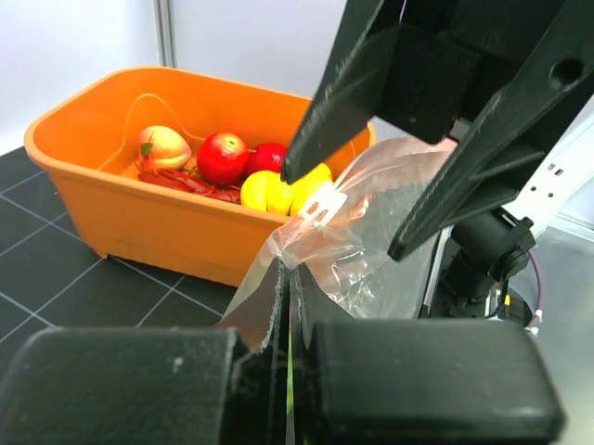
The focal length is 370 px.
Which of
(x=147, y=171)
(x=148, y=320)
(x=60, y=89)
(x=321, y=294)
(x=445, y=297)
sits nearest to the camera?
(x=321, y=294)

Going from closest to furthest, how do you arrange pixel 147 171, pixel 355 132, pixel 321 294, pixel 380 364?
1. pixel 380 364
2. pixel 321 294
3. pixel 355 132
4. pixel 147 171

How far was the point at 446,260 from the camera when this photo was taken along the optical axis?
54.2 cm

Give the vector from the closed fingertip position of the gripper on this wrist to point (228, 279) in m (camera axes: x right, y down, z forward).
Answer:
(-0.081, 0.049, 0.296)

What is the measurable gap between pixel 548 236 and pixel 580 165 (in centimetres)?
30.5

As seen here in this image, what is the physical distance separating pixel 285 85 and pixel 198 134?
0.929 feet

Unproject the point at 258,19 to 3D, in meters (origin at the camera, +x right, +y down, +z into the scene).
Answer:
(-0.081, -0.418, 0.739)

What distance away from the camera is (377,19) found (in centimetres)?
14.6

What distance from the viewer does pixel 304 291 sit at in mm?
108

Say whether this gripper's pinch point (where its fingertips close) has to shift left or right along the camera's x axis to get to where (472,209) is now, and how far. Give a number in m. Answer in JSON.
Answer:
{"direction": "right", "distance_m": 0.079}

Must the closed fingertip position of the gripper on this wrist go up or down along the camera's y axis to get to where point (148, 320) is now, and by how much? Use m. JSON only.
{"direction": "down", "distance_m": 0.095}

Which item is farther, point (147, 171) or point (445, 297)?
point (147, 171)

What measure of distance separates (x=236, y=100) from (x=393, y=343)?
57.2cm

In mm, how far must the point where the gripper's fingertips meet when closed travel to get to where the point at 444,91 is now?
111

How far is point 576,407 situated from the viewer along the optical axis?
0.422 metres

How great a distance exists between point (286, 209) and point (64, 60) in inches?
22.10

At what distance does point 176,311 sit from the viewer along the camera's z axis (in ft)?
1.453

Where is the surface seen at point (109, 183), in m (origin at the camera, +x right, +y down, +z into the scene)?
(-0.182, -0.040, 0.349)

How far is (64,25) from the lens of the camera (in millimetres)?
640

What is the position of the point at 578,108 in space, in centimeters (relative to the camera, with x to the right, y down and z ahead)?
(10.4, -4.3, 13.4)

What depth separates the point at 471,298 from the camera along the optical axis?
0.498 m

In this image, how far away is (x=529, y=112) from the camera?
120 mm

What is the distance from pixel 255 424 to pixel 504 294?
0.555m

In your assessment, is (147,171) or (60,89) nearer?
(147,171)

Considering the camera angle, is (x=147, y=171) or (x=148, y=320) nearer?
(x=148, y=320)

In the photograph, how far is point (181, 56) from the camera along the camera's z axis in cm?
86.9

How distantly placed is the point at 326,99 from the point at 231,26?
74.1cm
